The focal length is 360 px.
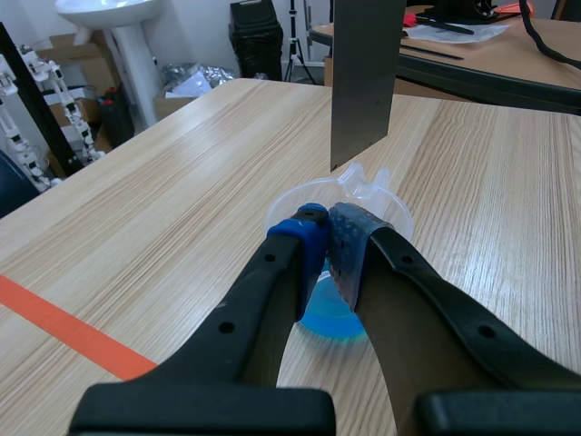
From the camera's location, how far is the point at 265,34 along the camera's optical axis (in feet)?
6.778

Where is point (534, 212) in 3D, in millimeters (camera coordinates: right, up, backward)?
(236, 12, -347)

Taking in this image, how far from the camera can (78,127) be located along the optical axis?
174.3 centimetres

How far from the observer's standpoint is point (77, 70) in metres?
2.146

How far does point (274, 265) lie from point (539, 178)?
41.0 cm

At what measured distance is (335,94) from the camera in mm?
140

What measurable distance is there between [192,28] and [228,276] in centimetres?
242.8

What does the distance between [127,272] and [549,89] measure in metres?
0.627

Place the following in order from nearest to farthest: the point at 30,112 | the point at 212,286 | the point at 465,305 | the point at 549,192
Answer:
the point at 465,305 < the point at 212,286 < the point at 549,192 < the point at 30,112

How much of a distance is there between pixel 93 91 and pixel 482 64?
7.429 feet

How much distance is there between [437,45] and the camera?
72.6 centimetres

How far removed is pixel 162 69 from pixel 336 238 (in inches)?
103.55

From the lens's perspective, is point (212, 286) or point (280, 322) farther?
point (212, 286)

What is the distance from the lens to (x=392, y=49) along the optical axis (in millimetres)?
154

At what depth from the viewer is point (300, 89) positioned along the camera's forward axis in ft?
2.098

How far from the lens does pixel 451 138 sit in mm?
467

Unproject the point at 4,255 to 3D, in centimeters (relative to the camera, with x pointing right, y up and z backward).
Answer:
(-28.8, -3.1, -35.3)

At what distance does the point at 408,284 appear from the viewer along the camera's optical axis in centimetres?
8.2

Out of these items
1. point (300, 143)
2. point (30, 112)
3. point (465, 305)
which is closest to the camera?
point (465, 305)

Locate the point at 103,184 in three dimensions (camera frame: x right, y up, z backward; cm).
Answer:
(-23.7, 4.9, -44.2)

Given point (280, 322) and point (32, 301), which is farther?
point (32, 301)

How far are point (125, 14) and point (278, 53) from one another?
881mm

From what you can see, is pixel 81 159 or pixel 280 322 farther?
pixel 81 159
